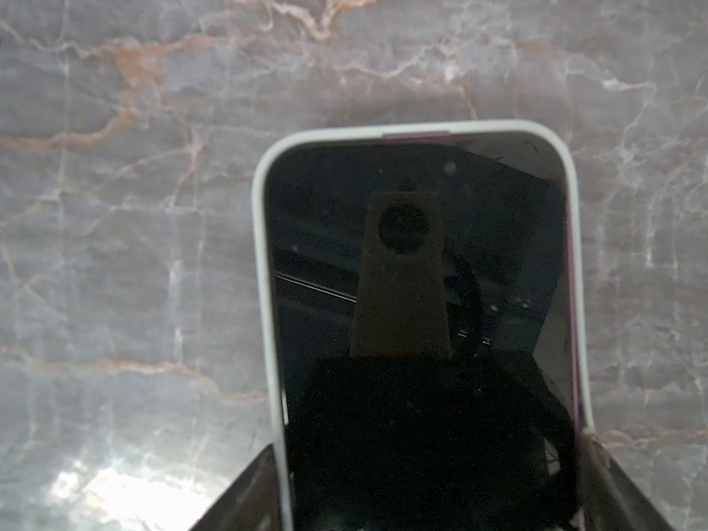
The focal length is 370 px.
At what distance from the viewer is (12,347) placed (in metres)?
0.11

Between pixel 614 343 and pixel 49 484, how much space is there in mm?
149

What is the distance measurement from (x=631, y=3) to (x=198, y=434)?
6.06 inches

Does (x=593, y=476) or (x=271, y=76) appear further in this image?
(x=271, y=76)

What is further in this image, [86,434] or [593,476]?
[86,434]

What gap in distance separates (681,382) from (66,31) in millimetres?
180

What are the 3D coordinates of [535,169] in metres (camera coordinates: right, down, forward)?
(0.044, -0.022, 0.083)

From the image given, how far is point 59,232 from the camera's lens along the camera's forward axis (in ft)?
0.36

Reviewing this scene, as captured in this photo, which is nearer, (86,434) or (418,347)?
(418,347)

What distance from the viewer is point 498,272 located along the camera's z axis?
3.44 inches

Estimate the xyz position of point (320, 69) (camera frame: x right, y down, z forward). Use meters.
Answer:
(-0.008, -0.047, 0.098)

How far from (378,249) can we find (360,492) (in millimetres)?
55

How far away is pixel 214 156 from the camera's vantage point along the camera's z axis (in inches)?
4.06

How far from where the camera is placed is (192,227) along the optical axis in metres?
0.10

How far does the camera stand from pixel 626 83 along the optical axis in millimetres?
87

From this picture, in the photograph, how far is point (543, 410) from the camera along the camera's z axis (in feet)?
0.29

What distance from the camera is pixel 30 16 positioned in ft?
0.35

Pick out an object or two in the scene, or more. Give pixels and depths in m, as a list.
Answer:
- white phone case [322,134]: 0.091 m
